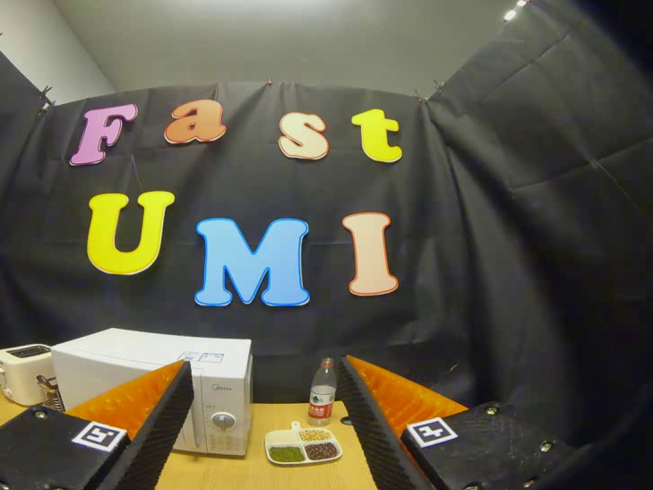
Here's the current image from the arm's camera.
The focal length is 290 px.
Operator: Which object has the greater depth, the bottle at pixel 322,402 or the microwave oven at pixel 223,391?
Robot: The bottle
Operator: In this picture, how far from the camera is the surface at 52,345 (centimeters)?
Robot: Roughly 60.5 cm
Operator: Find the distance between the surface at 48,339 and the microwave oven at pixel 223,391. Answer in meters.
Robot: Roughly 0.832 m
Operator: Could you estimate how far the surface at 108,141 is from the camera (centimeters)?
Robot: Roughly 80.1 cm
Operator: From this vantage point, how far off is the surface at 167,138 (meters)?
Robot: Roughly 0.864 m
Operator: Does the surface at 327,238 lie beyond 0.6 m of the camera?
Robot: Yes
